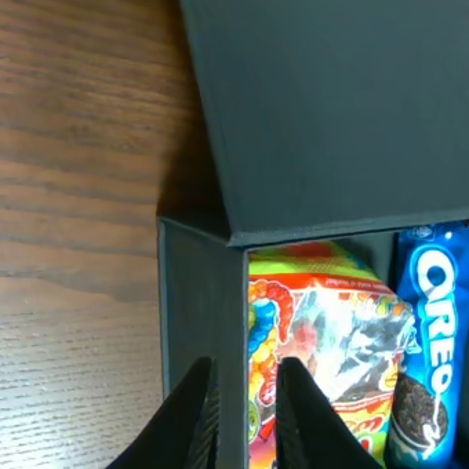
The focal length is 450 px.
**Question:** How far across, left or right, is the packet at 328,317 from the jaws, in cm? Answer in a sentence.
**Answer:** Relative to the jaws, the side-to-side position of the packet at 328,317 is 4 cm right.

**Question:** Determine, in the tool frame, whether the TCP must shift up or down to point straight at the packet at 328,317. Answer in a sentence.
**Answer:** For pointing at the packet at 328,317, the required vertical shift in the gripper's frame is down.

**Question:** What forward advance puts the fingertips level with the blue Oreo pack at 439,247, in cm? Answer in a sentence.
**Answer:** Projected onto the approach axis, the distance from the fingertips to the blue Oreo pack at 439,247 comes to 16 cm.

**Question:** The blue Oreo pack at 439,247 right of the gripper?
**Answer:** Yes

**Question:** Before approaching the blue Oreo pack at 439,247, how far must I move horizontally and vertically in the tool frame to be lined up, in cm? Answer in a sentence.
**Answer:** In the gripper's frame, pointing the fingers straight at the blue Oreo pack at 439,247 calls for a shift of 12 cm right and 6 cm down.

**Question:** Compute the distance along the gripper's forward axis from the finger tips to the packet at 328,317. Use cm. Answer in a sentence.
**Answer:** The along-axis distance from the fingertips to the packet at 328,317 works out to 11 cm.

